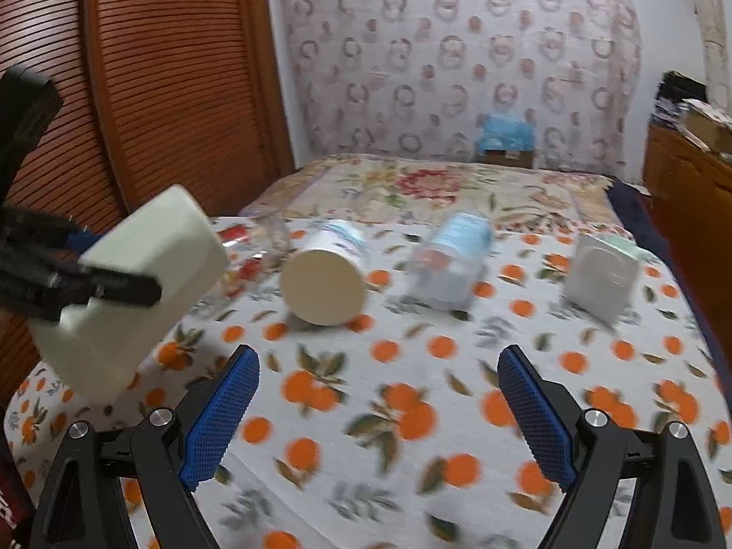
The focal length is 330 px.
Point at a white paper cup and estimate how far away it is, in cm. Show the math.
Position in the image: (325, 284)
Opposite edges: (280, 273), (363, 273)
Span in pixels = 363 − 280 = 83 px
True span ≈ 6.4 cm
Depth = focal length × true span ÷ span in pixels = 330 × 6.4 ÷ 83 = 25.4 cm
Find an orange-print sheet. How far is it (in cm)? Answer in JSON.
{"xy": [407, 436], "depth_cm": 17.6}
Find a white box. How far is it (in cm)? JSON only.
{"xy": [601, 278], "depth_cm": 22.2}
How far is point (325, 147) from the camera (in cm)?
227.8
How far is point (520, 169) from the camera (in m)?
1.29
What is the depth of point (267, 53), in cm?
165.0
